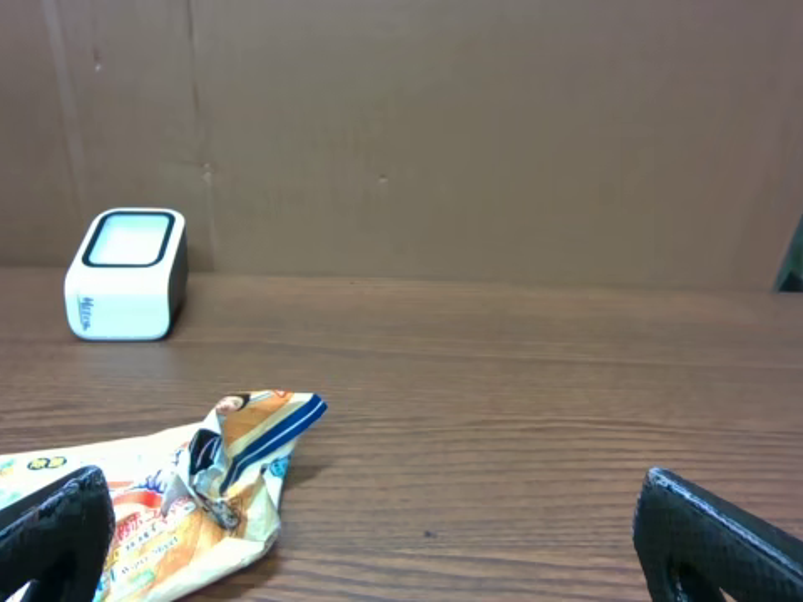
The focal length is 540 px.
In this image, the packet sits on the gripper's left.
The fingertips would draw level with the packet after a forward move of 140 millimeters.
